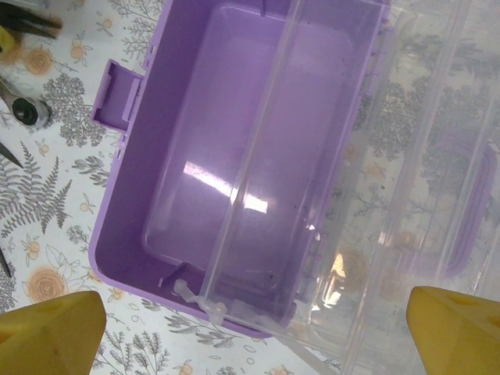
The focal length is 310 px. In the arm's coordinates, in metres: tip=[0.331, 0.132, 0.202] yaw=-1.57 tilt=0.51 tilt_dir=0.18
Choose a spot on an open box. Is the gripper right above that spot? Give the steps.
Open box: pixel (121, 226)
Going straight down, the gripper lands at: (273, 238)
Gap right in the picture ≈ -0.124 m
Gap up in the picture ≈ 0.014 m
Picture right, in the arm's axes = (cos(yaw), sin(yaw)) = (cos(-1.57), sin(-1.57)) = (0.001, -1.000)
Picture up, in the arm's axes = (-sin(yaw), cos(yaw)) = (1.000, 0.001)
Move = gap right · picture right + gap up · picture up = -0.124 · (0.001, -1.000) + 0.014 · (1.000, 0.001) = (0.014, 0.124) m
New position = tip + move = (0.331, 0.132) + (0.014, 0.124) = (0.345, 0.256) m
Distance to move = √(0.014² + 0.124²) = 0.125 m
Lined up (within 0.02 m)? 0.125 ≥ 0.02, so no
